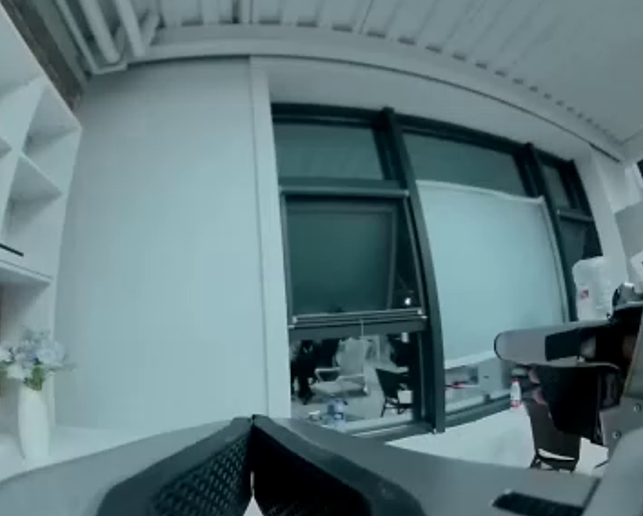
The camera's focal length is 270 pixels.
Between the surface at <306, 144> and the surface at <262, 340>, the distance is 1.41 m.
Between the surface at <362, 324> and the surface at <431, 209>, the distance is 1.03 m.
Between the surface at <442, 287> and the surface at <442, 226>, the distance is 0.44 m.
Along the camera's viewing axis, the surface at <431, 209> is 2.01 m out.
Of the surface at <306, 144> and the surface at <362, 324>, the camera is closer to the surface at <362, 324>.
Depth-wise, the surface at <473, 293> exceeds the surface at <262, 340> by 0.84 m.
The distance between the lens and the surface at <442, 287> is 1.85 m.
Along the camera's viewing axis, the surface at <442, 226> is 2.00 m out.
